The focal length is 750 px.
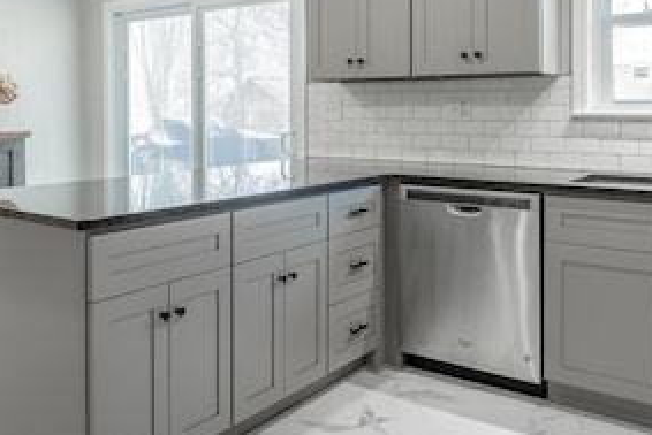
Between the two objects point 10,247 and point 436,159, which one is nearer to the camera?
point 10,247

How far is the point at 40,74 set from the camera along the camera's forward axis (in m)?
5.44

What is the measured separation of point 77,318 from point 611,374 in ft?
6.98

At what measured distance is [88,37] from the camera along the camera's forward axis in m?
5.69

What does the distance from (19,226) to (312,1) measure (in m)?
2.38

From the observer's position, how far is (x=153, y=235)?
229 cm

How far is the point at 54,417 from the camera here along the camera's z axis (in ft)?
7.36

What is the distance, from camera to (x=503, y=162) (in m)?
3.98

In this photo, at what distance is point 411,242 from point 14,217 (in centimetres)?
195

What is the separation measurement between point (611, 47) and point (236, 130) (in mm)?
2381

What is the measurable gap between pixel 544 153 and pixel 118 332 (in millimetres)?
2458

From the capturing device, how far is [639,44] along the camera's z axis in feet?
12.0

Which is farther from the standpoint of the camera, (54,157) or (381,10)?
(54,157)

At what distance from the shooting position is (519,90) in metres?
3.89

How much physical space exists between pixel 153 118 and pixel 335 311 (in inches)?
112

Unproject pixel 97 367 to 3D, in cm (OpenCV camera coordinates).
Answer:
(-67, 43, 215)

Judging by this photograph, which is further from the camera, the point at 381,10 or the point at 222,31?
the point at 222,31

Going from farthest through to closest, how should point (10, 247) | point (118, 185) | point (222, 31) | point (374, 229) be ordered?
point (222, 31), point (374, 229), point (118, 185), point (10, 247)

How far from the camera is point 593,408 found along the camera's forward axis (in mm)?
3311

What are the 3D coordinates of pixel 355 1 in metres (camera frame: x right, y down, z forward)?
(0.15, -1.16, 3.94)

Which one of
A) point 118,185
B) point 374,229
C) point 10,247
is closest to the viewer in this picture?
point 10,247

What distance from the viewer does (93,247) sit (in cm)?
209

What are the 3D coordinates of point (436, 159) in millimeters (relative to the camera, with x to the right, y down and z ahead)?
(585, -328, 4189)
